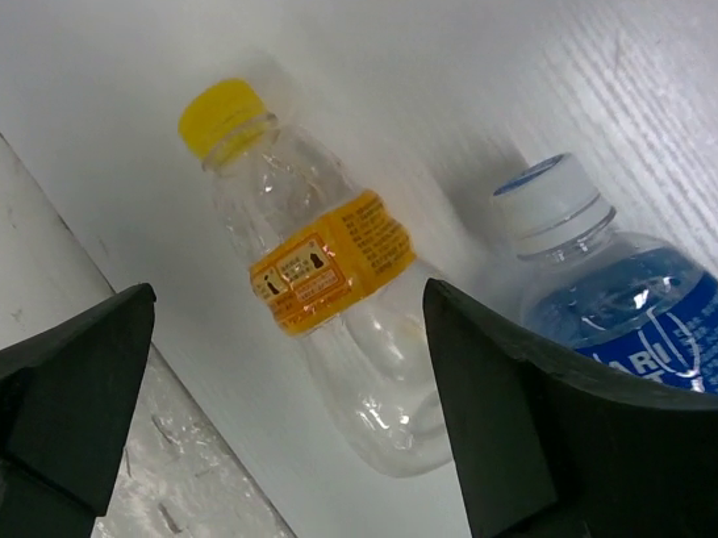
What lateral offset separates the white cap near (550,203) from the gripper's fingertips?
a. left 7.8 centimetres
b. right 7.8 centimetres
b

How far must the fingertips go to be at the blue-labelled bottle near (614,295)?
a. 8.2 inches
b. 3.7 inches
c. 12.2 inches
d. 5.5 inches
b

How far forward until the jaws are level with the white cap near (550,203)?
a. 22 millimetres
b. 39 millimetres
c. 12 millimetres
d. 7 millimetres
a

